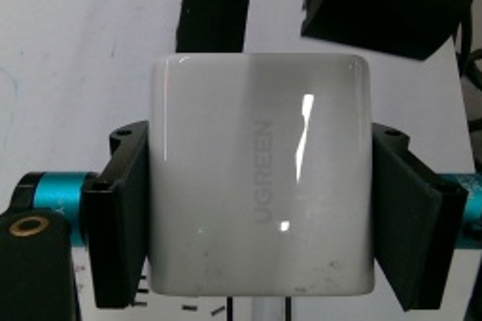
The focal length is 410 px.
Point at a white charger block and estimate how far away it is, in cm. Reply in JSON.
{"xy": [259, 140], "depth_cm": 8.9}
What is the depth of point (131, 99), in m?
0.280
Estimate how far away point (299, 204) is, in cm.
8.8
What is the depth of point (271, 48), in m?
0.287
